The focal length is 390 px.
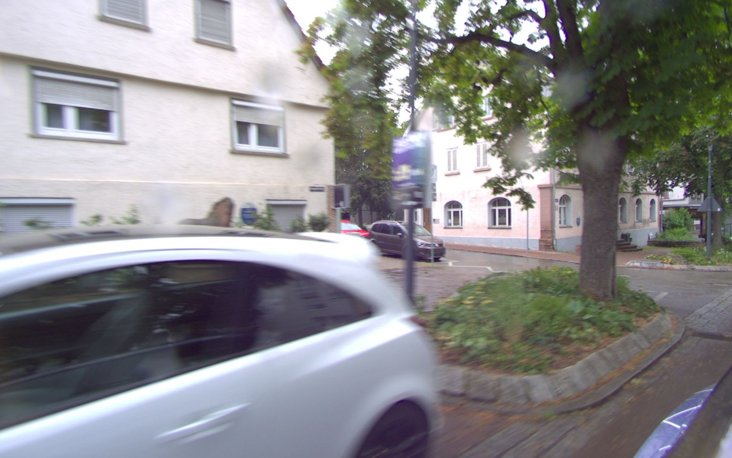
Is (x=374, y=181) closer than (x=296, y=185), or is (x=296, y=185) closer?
(x=296, y=185)

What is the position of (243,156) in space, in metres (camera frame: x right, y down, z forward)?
(-3.39, -1.95, 10.82)

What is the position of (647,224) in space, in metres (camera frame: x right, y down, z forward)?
(20.93, -0.37, 29.46)

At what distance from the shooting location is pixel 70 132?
341 inches

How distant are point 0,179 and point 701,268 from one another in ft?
71.7

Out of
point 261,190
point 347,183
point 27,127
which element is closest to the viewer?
point 27,127

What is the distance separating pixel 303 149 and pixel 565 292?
26.4ft

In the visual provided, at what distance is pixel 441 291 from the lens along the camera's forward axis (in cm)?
868

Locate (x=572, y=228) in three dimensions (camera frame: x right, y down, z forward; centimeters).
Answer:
(1144, -3, 2181)

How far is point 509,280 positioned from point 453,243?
666 inches

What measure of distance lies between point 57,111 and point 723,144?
80.8 ft

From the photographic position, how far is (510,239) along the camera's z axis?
22.1 meters

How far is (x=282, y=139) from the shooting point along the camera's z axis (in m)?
11.5

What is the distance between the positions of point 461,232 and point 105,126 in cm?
2005

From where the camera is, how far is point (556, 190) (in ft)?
66.5

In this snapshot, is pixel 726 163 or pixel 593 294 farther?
pixel 726 163

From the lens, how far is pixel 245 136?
1113cm

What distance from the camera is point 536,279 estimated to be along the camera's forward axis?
24.6ft

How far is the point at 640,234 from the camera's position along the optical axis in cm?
2840

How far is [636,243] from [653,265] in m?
10.4

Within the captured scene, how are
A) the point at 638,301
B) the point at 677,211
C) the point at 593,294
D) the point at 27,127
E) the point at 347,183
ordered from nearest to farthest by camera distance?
1. the point at 638,301
2. the point at 593,294
3. the point at 27,127
4. the point at 347,183
5. the point at 677,211

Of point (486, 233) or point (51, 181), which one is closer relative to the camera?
point (51, 181)

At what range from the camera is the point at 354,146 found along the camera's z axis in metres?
8.67
